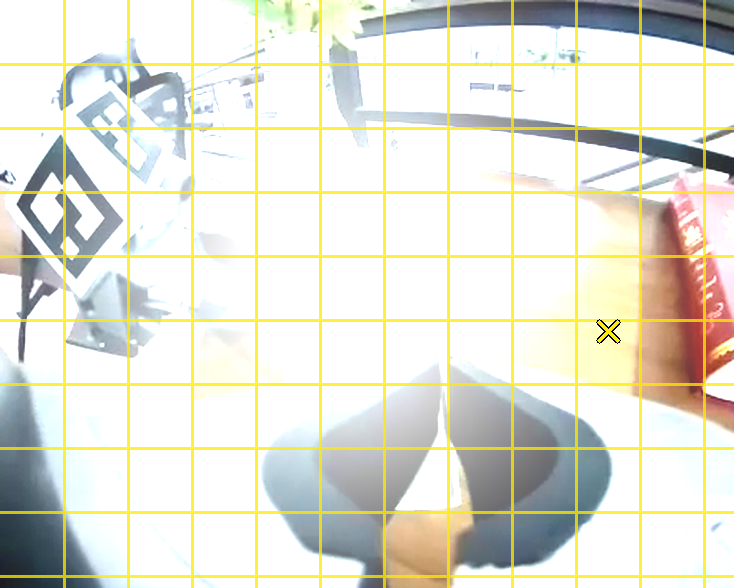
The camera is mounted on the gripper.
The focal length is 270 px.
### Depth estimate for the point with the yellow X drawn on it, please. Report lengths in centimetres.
around 15.0 centimeters

